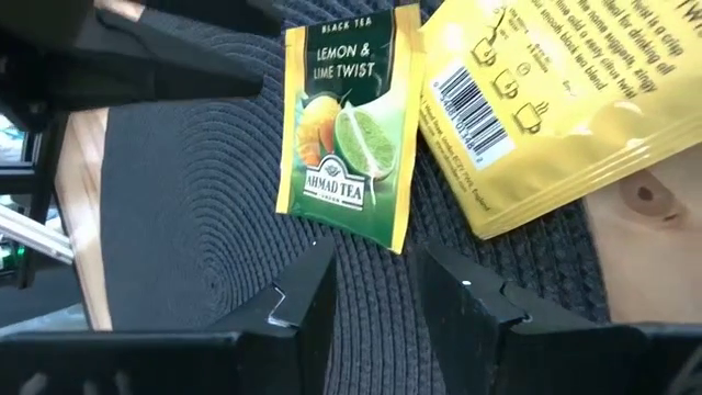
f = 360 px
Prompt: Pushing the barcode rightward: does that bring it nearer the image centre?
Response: no

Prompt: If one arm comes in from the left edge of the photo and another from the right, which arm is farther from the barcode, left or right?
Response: left

